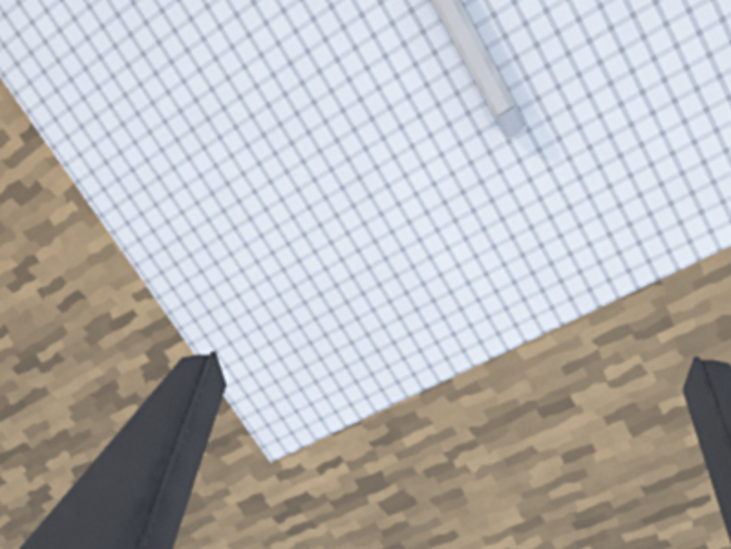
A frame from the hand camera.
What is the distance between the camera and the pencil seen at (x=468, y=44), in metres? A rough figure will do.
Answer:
0.29 m
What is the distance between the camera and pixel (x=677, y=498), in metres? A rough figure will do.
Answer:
1.16 m
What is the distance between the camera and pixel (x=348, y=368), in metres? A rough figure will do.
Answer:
0.37 m
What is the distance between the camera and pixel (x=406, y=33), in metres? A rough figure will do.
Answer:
0.31 m
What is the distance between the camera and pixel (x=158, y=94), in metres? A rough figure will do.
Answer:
0.35 m
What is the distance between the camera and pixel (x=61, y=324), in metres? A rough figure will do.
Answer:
1.37 m
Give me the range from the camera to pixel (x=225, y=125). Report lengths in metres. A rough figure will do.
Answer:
0.34 m
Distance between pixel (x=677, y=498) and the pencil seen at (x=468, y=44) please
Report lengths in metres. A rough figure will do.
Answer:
1.12 m
